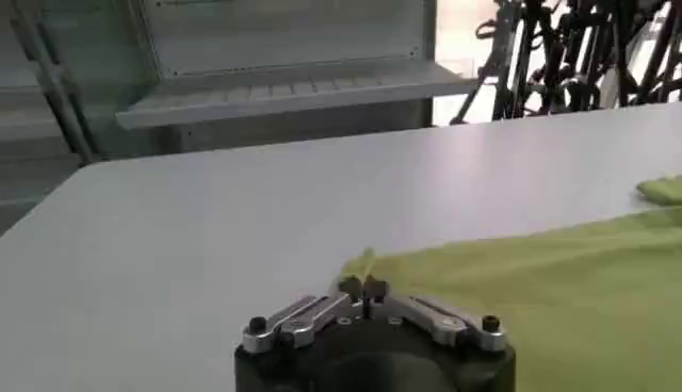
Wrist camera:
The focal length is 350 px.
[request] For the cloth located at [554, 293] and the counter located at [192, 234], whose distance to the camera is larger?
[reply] The counter
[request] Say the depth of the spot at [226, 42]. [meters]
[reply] Approximately 1.111 m
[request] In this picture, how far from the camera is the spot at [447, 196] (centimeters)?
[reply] Approximately 31.2 cm
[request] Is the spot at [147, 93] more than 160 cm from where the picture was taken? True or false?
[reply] False
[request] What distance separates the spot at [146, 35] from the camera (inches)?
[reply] Approximately 41.7 in
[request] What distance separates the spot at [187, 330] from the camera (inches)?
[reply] Approximately 7.9 in
